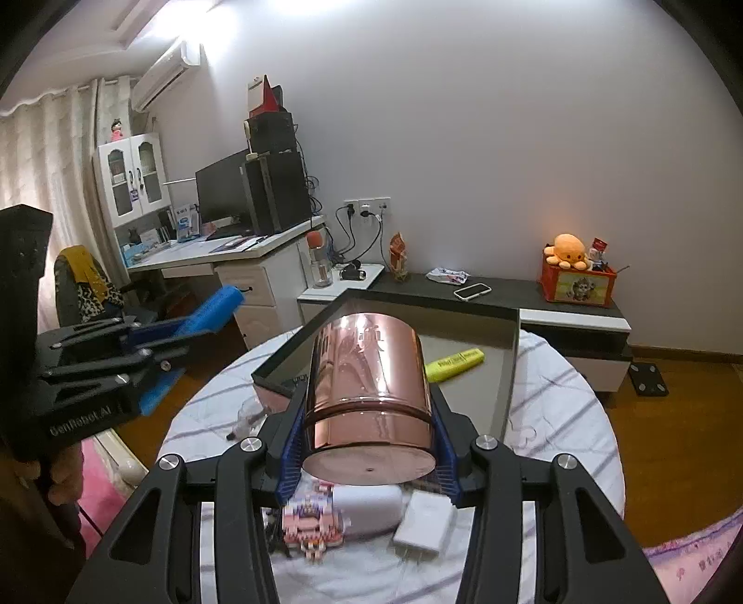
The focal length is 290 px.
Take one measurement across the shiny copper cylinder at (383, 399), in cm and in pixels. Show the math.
Real span ≈ 4.1 cm
Edge pixels: (306, 399), (429, 399)
Span in the image = 429 - 306 = 123 px
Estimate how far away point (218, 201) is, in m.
1.41
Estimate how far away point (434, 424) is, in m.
0.09
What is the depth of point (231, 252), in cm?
106.0
